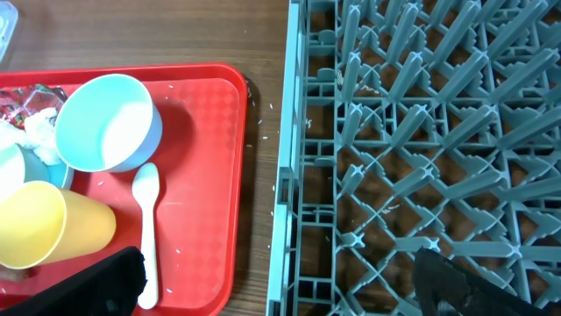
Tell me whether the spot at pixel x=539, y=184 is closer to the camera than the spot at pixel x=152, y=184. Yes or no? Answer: Yes
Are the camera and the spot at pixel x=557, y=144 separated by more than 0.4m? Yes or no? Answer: No
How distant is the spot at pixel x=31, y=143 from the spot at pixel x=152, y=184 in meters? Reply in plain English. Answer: It comes to 0.154m.
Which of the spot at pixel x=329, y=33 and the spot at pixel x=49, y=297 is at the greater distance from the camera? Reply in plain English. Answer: Probably the spot at pixel x=329, y=33.
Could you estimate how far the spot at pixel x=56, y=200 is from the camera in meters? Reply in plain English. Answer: It's about 0.286m away.
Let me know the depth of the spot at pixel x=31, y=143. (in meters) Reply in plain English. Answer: The camera is 0.335m from the spot at pixel x=31, y=143.
